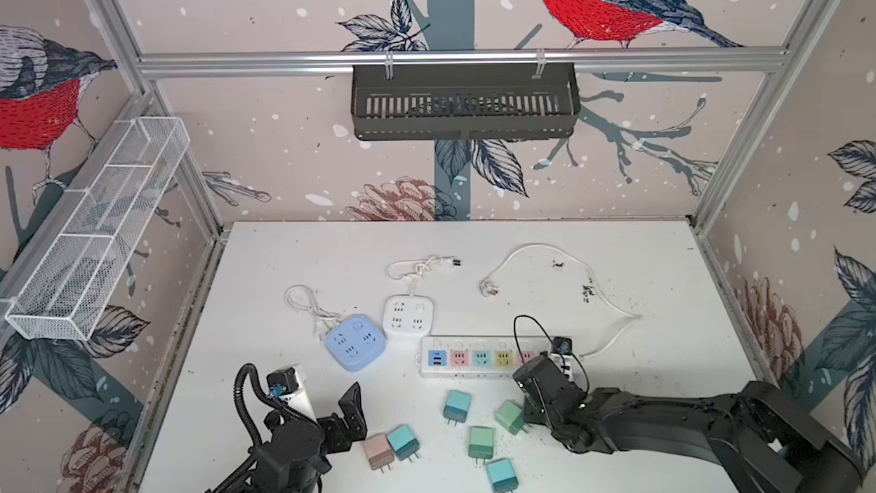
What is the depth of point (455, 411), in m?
0.912
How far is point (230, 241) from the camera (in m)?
1.223
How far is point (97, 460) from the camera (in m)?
0.857
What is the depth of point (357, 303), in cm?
108.1
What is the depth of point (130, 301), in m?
0.971
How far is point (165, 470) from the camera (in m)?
0.873
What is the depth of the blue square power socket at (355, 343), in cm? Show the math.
Opposite edges: (336, 362), (374, 324)
Physical size ≈ 10.4 cm
Apparent size = √((374 - 336)² + (362 - 324)²) = 54 px
Focal length ≈ 510 px
Distance from the camera = focal length · physical size / apparent size = 510 · 10.4 / 54 = 98.2 cm
